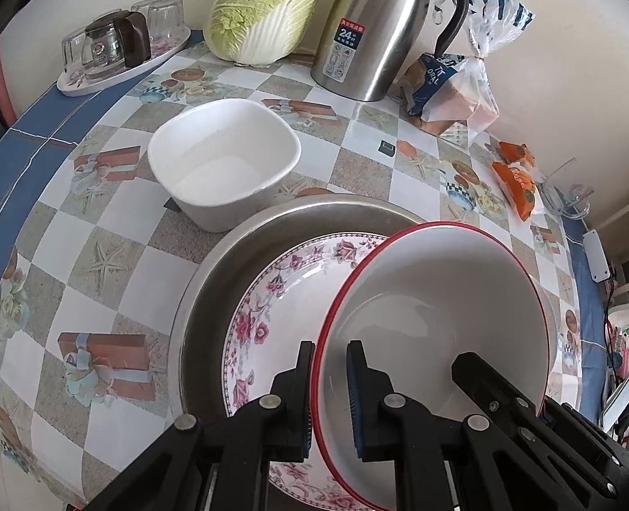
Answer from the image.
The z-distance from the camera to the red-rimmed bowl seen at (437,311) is 14.0 cm.
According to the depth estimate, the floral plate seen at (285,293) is 16.8 cm from the camera.
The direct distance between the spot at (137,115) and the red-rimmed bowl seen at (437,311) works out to 37.5 cm.
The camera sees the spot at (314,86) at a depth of 35.0 cm.
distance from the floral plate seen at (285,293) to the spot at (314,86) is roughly 32.8 cm
